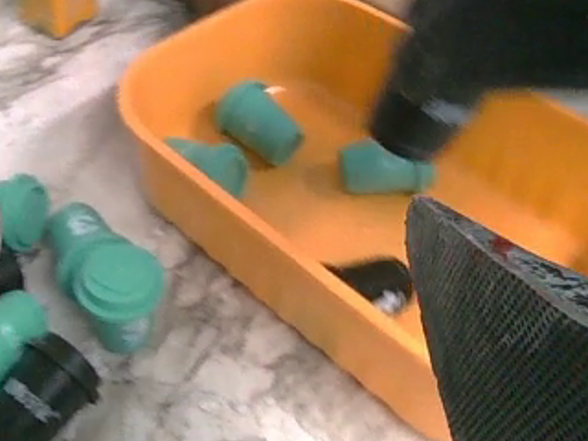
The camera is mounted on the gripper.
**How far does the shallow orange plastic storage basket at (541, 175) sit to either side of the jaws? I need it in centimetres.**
right 17.4cm

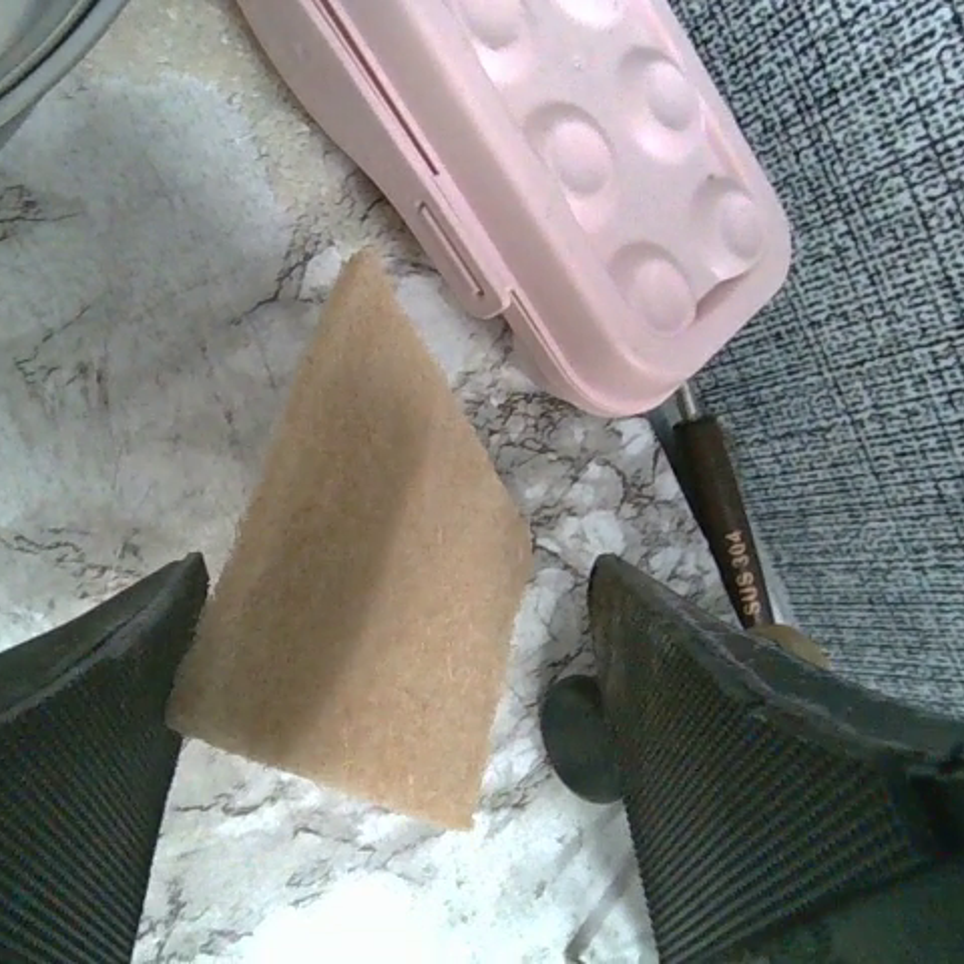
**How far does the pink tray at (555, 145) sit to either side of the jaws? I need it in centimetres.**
right 4.8cm

